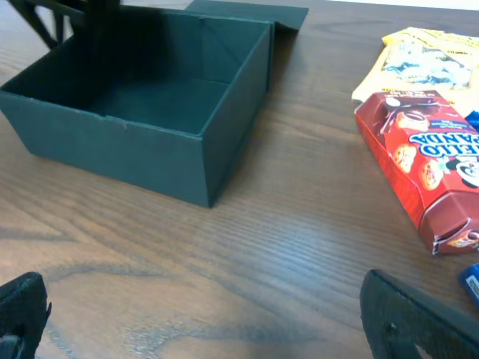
What forward advance puts the fingertips level with the red glossy biscuit-treat packet @ (455,183)? Answer: roughly 11.7 cm
The gripper must shift which way to line up with the red glossy biscuit-treat packet @ (455,183), left or right? Answer: right
